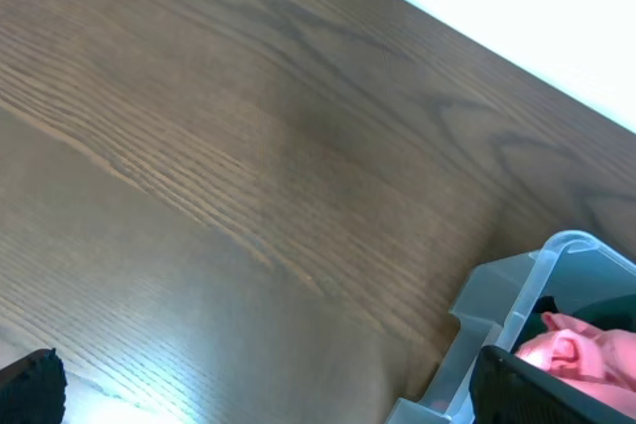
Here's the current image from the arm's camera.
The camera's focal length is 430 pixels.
the pink garment near (603, 362) lateral side relative to the gripper = right
approach-axis distance from the jaw tips to the pink garment near (603, 362) (centimeters) = 13.7
